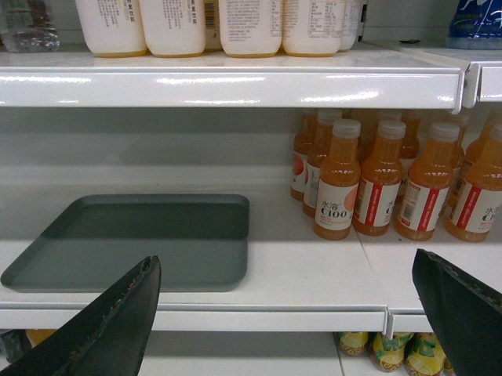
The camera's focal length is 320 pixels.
Query: Sideways adjustment for the tray?
Result: That's 93 mm left.
Query: After going 700 mm forward, am I still short of the tray? Return a boolean.
Result: False
